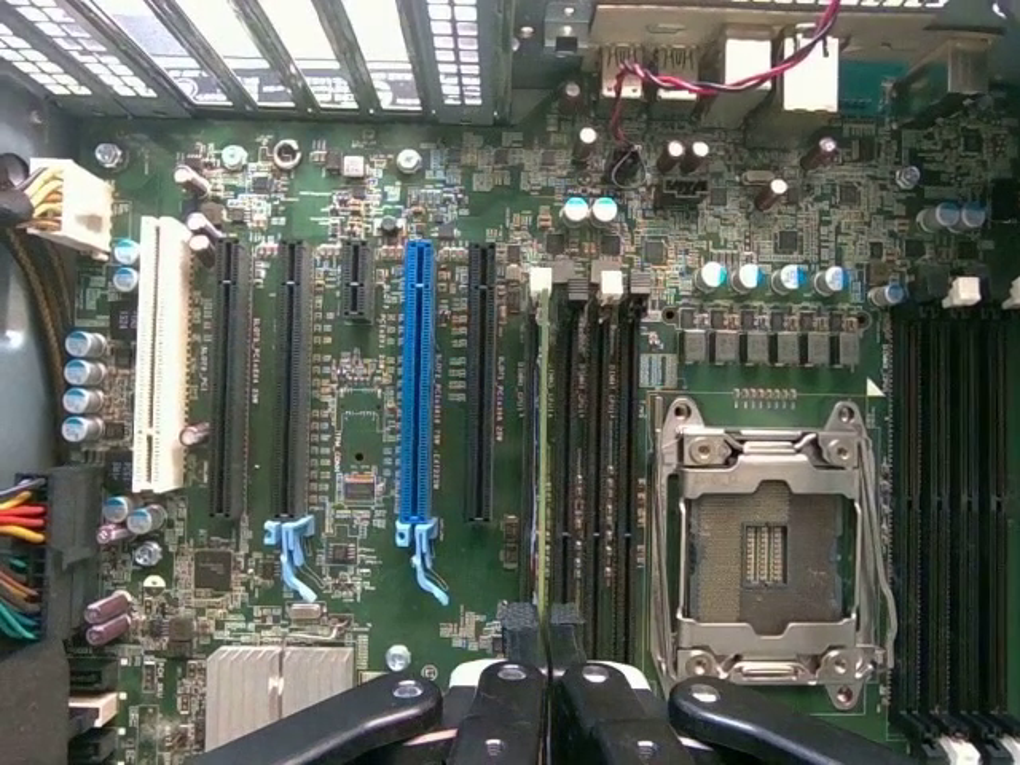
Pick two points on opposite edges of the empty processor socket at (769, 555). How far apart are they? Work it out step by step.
Real span ≈ 8.4 cm
Edge pixels: (767, 429), (772, 682)
Span in the image = √((772 - 767)² + (682 - 429)²) = 253 px
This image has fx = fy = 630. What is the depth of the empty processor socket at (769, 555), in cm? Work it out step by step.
Distance = focal length · real span / span in the image = 630 · 8.4 / 253 = 20.9 cm
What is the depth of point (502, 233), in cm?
21.3
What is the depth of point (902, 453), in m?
0.21
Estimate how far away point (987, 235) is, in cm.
21.7
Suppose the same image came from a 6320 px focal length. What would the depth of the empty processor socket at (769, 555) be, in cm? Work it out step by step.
Distance = focal length · real span / span in the image = 6320 · 8.4 / 253 = 209.8 cm
